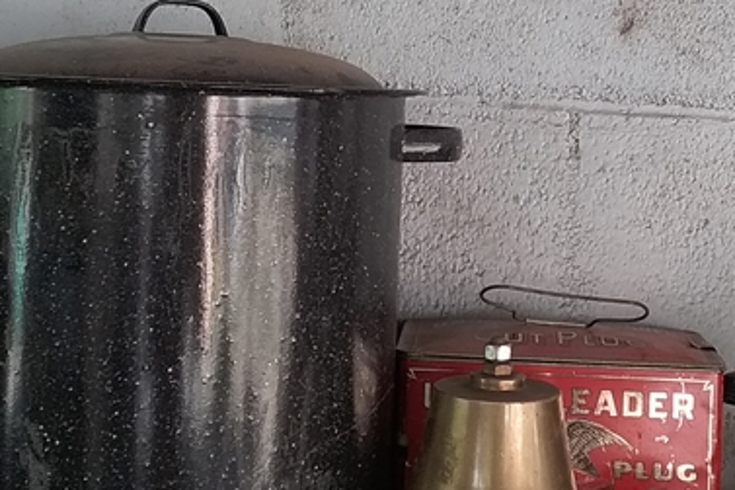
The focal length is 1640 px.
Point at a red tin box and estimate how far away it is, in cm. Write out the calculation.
Pixel: (601, 401)
Opposite edges: (402, 338), (718, 451)
Span in pixels = sqrt((718 - 402)^2 + (451 - 338)^2) = 336 px
Actual span: about 20.3 cm
Distance = focal length * actual span / span in pixels = 1640 * 20.3 / 336 = 99.1 cm
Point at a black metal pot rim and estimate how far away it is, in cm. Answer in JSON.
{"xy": [168, 86], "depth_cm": 88.6}
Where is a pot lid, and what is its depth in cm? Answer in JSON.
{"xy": [170, 63], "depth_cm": 91.0}
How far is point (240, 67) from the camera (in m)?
0.922
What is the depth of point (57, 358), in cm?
89.2
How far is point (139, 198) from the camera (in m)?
0.889
